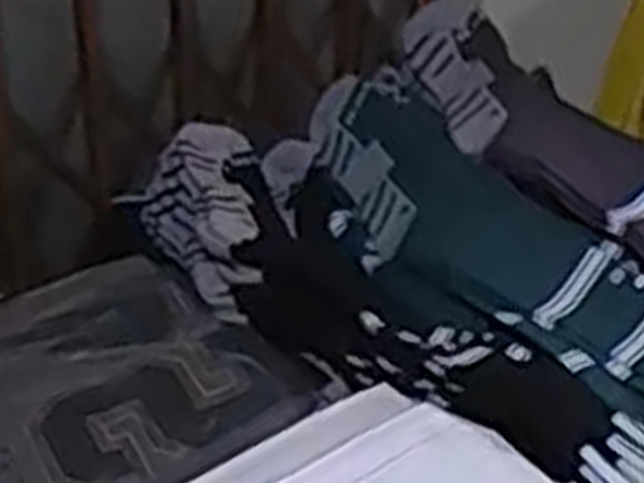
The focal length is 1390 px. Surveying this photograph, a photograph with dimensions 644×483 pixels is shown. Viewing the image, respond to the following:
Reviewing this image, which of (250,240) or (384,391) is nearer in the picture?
(384,391)

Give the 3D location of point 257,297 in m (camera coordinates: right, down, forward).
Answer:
(-0.049, 0.042, 1.048)

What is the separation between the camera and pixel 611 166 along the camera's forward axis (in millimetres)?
1240

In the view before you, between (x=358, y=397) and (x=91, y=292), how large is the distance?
0.274m

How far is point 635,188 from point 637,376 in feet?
0.669

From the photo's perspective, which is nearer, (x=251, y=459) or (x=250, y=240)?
(x=251, y=459)

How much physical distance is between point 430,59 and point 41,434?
551 mm

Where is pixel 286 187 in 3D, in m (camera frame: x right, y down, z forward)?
(-0.032, -0.049, 1.245)

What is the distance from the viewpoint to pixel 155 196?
1184 mm

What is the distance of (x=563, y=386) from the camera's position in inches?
40.36

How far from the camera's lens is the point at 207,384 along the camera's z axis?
1012 mm

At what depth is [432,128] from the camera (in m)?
1.275

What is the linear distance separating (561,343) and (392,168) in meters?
0.266

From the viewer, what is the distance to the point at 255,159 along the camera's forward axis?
49.27 inches

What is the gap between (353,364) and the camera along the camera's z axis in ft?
3.257

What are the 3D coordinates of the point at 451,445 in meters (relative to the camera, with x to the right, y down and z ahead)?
(0.083, 0.132, 0.903)

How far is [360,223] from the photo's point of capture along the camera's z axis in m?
1.224

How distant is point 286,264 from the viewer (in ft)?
3.433

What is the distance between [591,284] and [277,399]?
0.297 meters

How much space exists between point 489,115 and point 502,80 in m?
0.058
